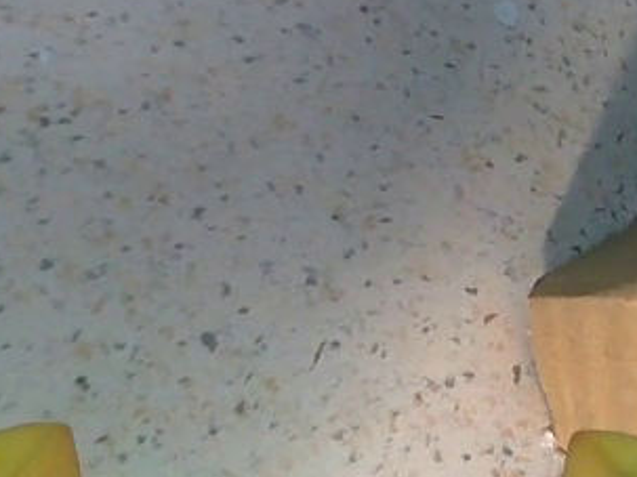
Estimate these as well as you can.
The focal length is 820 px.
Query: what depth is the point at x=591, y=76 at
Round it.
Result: Approximately 9 in.
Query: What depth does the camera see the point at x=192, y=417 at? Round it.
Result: Approximately 7 in.
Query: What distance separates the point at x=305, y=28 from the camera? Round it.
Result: Approximately 8 in.
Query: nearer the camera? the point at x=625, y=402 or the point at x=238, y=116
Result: The point at x=625, y=402.
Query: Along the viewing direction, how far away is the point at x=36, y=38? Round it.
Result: Approximately 7 in.
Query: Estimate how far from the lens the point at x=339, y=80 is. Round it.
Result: Approximately 8 in.
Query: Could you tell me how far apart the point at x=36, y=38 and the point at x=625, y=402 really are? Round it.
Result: Approximately 6 in.
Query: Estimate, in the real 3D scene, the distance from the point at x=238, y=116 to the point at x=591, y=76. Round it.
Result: Approximately 4 in.
